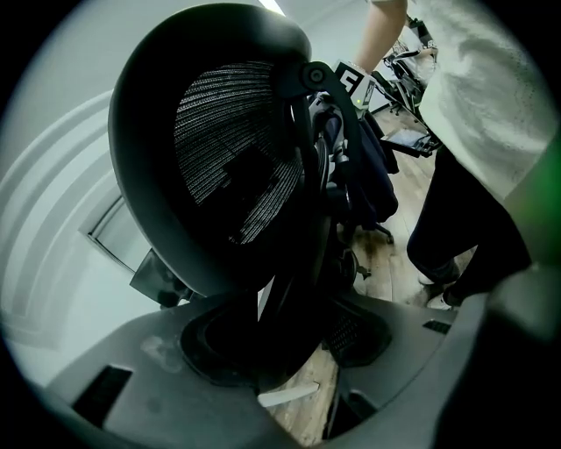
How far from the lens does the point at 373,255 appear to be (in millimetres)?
919

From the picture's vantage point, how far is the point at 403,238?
807mm

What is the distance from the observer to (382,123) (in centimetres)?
187.1

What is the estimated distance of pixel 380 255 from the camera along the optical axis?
2.880 feet

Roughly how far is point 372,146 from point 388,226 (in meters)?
0.770

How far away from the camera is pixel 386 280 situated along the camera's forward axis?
2.463 feet

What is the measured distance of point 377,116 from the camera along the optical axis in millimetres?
2152

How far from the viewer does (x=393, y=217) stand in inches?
37.71

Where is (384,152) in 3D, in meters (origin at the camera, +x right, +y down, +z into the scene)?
(0.587, -0.415, 0.594)

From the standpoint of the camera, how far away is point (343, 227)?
50.99 inches

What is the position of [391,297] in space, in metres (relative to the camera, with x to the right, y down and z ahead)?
(0.720, 0.486, 0.658)

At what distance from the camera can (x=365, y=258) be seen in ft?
3.145

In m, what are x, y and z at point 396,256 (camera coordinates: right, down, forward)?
(0.844, 0.239, 0.783)
